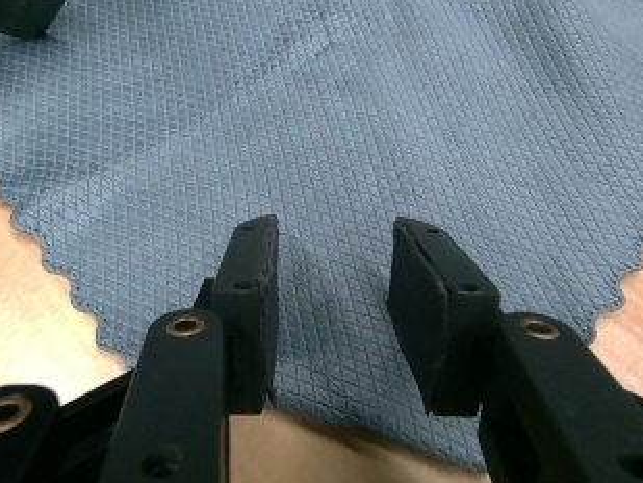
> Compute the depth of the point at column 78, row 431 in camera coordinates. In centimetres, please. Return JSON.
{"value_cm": 5.9}
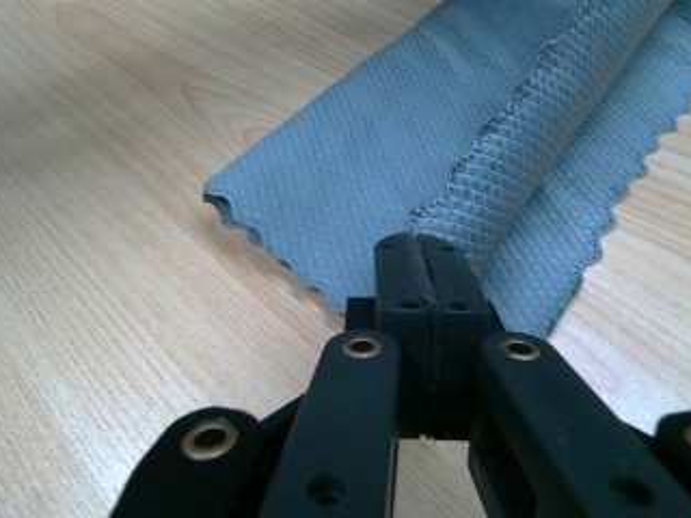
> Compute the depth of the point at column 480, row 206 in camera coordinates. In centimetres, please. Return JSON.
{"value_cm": 11.9}
